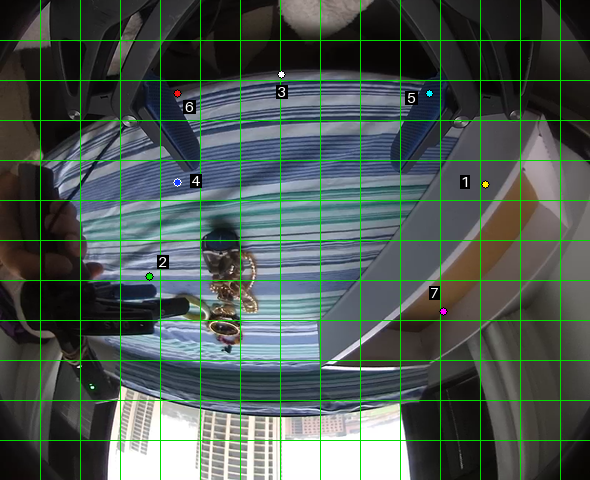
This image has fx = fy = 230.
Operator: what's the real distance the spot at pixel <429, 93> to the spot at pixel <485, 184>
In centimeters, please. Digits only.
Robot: 17.1
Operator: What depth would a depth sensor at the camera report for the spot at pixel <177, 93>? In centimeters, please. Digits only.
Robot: 18.6
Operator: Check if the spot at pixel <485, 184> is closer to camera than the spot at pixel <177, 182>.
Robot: yes
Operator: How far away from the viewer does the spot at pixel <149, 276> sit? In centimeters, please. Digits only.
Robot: 35.1
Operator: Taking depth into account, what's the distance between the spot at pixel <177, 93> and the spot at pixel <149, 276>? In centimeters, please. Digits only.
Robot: 31.5
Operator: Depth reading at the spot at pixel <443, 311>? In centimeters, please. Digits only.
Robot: 44.4
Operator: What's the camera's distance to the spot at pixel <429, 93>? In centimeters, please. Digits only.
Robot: 6.7
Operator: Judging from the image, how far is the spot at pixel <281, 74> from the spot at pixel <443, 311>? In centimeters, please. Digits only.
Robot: 56.5
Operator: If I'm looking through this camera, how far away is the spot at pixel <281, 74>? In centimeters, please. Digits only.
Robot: 18.3
